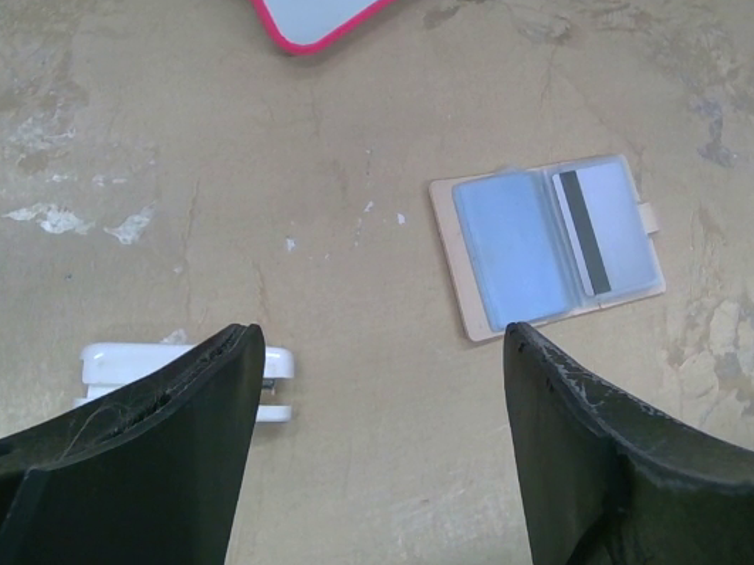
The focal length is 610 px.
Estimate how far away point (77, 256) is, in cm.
32.5
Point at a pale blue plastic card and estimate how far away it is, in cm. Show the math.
Pixel: (507, 247)
Edge pixels: (495, 176), (534, 318)
Size in pixels = √((534 - 495)² + (318 - 176)²) = 147 px
True size ≈ 9.5 cm
Depth = focal length · true size / size in pixels = 610 · 9.5 / 147 = 39.4 cm
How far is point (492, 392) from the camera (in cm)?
37.7
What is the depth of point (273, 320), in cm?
34.8
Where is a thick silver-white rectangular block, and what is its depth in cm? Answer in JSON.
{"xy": [119, 364], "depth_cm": 29.3}
